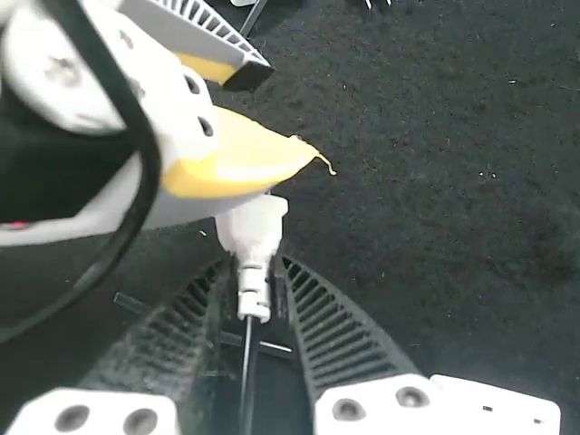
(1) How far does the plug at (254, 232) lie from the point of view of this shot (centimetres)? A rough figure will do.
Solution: 12
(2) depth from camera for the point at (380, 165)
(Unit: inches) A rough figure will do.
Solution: 8
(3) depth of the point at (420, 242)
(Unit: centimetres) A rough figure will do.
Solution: 20
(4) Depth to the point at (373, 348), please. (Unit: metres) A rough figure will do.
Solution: 0.09
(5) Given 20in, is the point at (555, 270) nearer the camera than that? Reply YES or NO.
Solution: YES
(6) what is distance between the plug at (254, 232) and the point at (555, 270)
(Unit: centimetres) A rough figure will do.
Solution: 16
